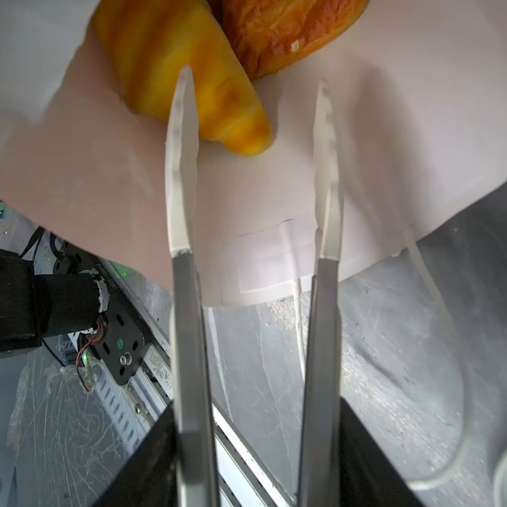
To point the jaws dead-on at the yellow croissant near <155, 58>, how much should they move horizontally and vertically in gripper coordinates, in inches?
Left 2.0 inches / up 4.0 inches.

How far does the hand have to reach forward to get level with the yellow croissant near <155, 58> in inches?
4.4 inches.

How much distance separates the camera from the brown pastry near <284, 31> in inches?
6.8 inches.

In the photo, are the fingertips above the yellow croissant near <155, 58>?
No.

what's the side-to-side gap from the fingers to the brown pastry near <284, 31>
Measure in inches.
Right 0.8 inches.

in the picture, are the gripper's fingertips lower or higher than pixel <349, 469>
Higher.

